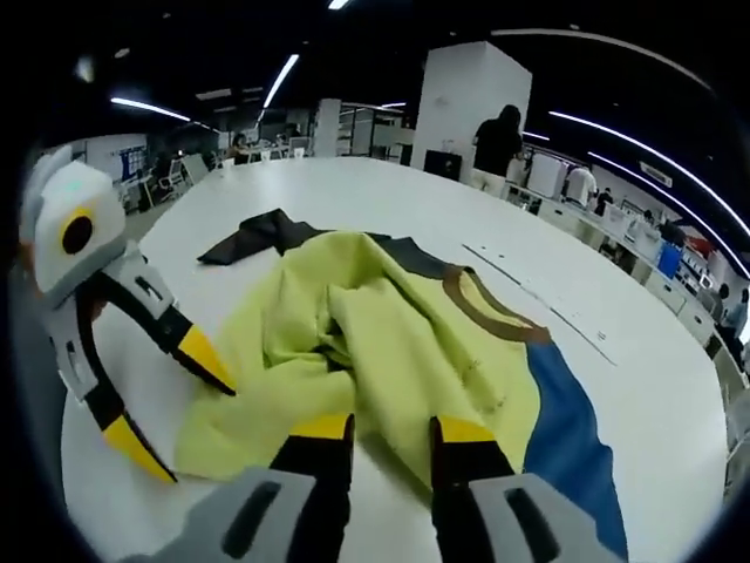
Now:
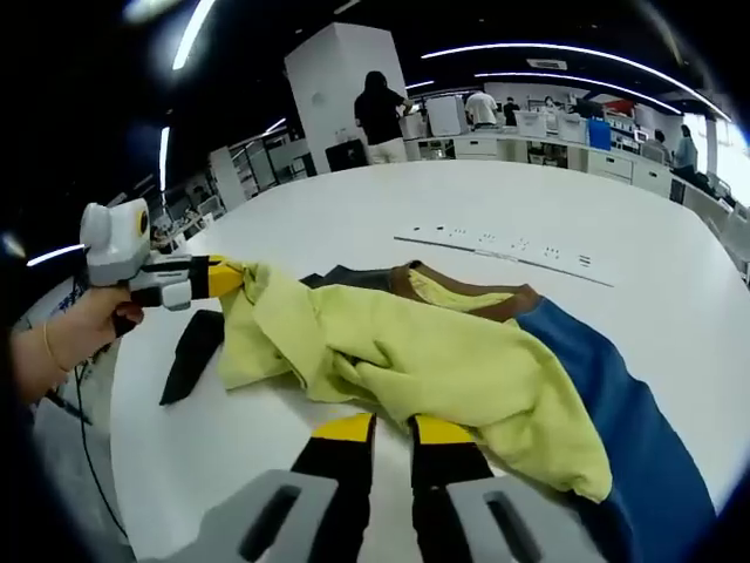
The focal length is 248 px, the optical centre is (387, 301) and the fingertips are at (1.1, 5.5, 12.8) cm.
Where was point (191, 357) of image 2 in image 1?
[251, 236]
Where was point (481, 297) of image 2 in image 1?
[505, 316]
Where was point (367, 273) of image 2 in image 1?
[427, 256]
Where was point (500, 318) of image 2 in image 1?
[514, 337]
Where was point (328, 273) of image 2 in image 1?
[398, 239]
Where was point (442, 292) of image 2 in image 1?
[478, 298]
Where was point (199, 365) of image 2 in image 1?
[255, 247]
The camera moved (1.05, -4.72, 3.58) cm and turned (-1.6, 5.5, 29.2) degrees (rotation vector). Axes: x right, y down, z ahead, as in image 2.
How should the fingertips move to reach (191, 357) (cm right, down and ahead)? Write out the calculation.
Match in image 1: (251, 236)
Lens distortion: too large to triangulate
Estimated depth ≈ 22.2 cm
Right of the camera ≈ -23.5 cm
Down from the camera ≈ 6.7 cm
Offset = (right, down, depth) − fingertips = (-23.5, 6.7, 22.2) − (1.1, 5.5, 12.8) = (-24.6, 1.2, 9.4) cm
Between the fingers? no
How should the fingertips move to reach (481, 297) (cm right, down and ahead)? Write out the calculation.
Match in image 1: (505, 316)
Lens distortion: too large to triangulate
Estimated depth ≈ 21.1 cm
Right of the camera ≈ 8.4 cm
Down from the camera ≈ -0.3 cm
Offset = (right, down, depth) − fingertips = (8.4, -0.3, 21.1) − (1.1, 5.5, 12.8) = (7.3, -5.8, 8.3) cm
Between the fingers? no
